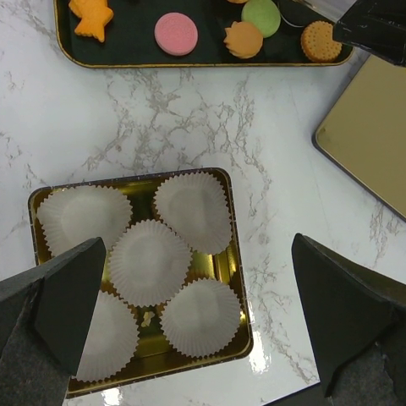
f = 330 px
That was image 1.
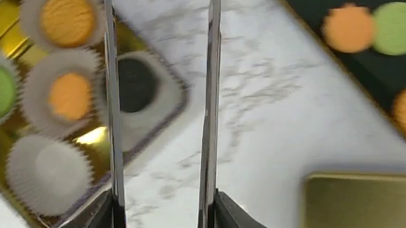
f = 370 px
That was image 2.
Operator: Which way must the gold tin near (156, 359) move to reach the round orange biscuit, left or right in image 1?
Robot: Right.
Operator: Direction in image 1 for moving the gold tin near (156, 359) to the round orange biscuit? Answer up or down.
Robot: Up.
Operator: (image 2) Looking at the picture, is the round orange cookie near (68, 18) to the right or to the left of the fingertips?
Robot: Left.
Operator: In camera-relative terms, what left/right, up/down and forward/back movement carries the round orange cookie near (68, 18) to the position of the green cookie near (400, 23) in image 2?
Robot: 28.5 cm right; 1.0 cm down; 1.5 cm back.
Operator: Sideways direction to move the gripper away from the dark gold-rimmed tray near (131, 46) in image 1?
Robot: Right.
